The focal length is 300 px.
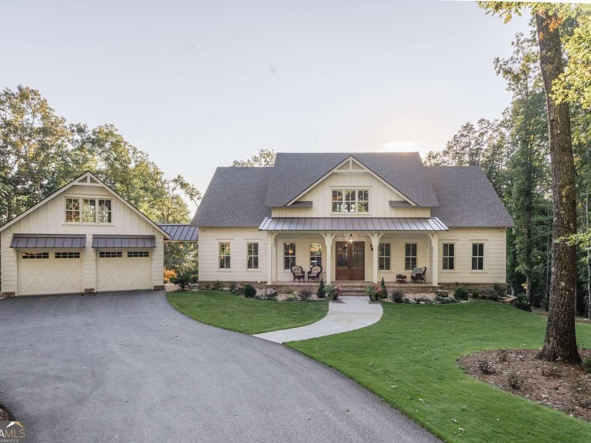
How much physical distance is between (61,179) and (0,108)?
638cm

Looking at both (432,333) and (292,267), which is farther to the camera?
(292,267)

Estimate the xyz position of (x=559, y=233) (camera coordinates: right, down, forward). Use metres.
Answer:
(6.22, 0.30, 7.22)

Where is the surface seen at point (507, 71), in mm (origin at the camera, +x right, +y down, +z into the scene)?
(6664, -4705, 9601)

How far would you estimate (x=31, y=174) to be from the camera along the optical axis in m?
25.0

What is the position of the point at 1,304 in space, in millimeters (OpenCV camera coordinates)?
(-14454, 4073, 14759)

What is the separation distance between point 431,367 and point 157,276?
54.7 feet

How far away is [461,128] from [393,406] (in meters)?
31.7

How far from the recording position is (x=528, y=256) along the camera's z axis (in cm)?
2116

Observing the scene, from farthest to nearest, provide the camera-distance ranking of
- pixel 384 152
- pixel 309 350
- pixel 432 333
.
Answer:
pixel 384 152 > pixel 432 333 > pixel 309 350

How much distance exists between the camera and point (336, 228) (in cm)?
1732

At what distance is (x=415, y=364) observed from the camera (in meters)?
7.07

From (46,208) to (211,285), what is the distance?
10.2 m

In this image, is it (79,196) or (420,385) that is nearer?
(420,385)

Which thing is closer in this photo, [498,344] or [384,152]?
[498,344]

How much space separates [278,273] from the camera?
19.4 m

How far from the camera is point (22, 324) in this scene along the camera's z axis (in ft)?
37.2

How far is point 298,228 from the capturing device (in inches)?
691

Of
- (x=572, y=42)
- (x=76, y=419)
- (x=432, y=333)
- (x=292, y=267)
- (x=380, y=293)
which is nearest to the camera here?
(x=76, y=419)

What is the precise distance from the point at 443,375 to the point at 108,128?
31680 mm

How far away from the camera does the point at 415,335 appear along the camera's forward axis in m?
9.70

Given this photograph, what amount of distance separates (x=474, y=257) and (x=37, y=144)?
33865 millimetres

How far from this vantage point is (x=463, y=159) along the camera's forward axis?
1207 inches
